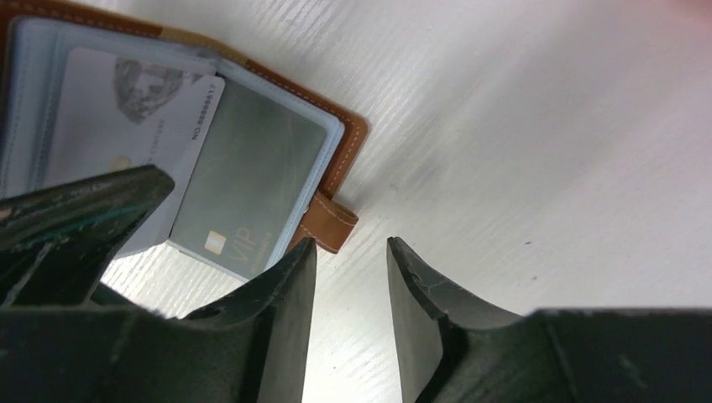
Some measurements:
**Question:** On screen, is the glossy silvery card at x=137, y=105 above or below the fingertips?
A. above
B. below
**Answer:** A

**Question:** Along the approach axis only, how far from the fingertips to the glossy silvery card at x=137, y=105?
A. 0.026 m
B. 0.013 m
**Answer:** A

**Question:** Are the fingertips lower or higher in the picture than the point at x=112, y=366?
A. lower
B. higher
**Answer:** B

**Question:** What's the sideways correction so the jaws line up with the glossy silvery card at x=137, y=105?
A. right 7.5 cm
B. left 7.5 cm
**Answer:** B

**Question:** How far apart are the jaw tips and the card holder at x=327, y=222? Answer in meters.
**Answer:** 0.021 m

